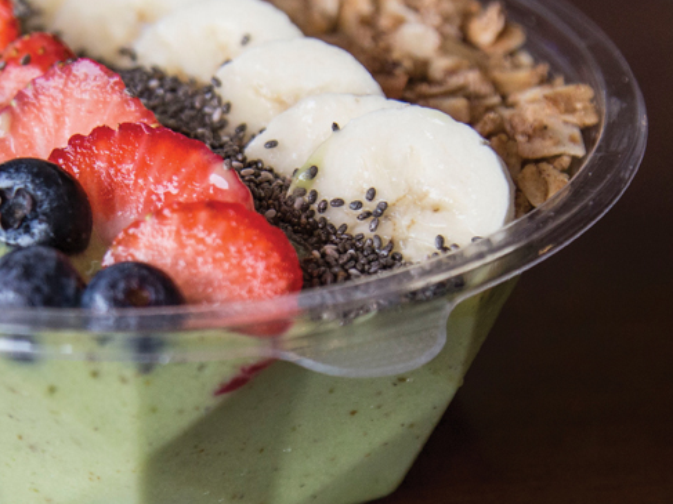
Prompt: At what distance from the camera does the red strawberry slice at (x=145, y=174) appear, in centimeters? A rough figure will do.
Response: About 23 cm.

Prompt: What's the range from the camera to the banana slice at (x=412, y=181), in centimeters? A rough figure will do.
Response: About 24 cm.

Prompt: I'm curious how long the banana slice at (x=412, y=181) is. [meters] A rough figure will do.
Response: About 0.03 m.

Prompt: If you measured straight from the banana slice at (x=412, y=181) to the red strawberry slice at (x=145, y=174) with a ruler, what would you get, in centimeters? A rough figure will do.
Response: About 4 cm.

